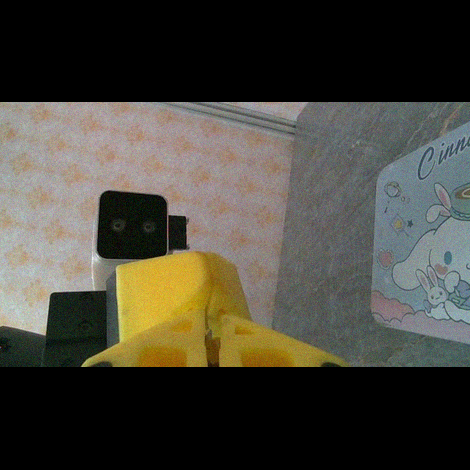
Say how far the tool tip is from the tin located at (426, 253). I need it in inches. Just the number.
6.9
